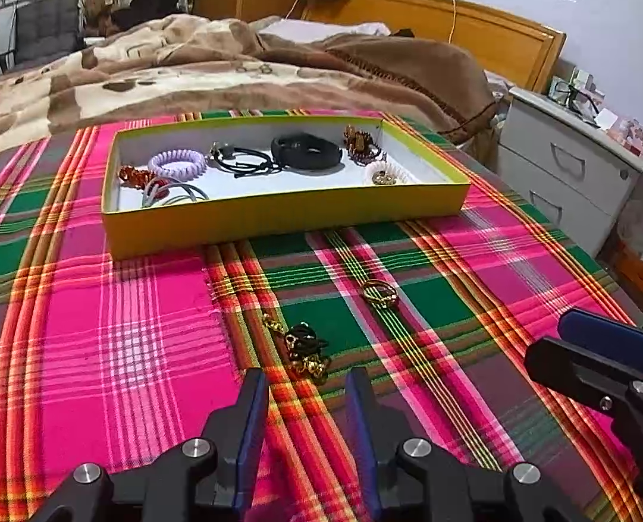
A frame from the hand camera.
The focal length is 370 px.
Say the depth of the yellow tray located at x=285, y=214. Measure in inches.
It's about 9.1 inches away.
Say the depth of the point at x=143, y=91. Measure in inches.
It's about 25.2 inches away.
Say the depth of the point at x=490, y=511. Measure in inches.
It's about 2.3 inches away.
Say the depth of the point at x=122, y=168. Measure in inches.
It's about 10.2 inches away.
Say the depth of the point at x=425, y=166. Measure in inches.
It's about 13.3 inches away.
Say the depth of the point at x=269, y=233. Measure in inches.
It's about 9.3 inches away.
